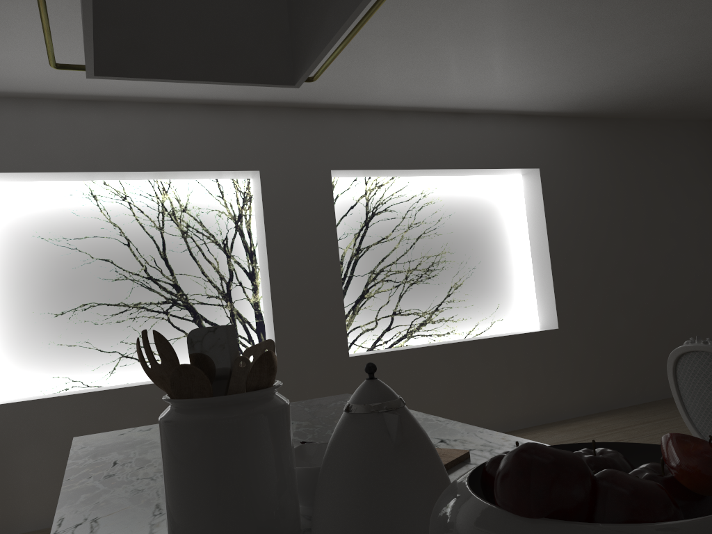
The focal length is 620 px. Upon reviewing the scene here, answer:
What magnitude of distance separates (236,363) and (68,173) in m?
3.24

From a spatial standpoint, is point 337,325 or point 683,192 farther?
point 683,192

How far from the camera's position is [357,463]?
0.65 metres

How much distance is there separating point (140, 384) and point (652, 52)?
366 centimetres

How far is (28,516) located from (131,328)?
119 centimetres

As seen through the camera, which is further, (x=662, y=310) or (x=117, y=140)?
(x=662, y=310)

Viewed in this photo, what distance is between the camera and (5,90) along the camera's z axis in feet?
11.0

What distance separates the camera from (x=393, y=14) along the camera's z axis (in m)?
2.92

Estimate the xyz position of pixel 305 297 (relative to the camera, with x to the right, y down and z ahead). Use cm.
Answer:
(-33, 20, 401)

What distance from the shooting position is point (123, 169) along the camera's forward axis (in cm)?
365

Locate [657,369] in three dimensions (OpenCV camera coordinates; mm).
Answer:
(2503, 852, 5120)

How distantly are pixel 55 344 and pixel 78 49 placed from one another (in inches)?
71.5

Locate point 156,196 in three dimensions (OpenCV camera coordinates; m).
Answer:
(-1.33, -0.47, 4.11)

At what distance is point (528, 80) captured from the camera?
13.2 ft

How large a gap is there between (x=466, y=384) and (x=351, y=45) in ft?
8.07

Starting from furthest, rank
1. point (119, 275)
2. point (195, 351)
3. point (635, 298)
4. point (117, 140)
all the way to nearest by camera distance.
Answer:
1. point (635, 298)
2. point (119, 275)
3. point (117, 140)
4. point (195, 351)

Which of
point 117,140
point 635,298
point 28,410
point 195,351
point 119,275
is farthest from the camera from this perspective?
point 635,298

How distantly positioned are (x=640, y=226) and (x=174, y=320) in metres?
3.83

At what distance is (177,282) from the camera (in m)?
4.11

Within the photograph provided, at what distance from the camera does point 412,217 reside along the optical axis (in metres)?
4.84

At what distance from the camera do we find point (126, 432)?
1797 mm

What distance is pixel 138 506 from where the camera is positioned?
1050mm

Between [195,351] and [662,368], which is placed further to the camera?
[662,368]
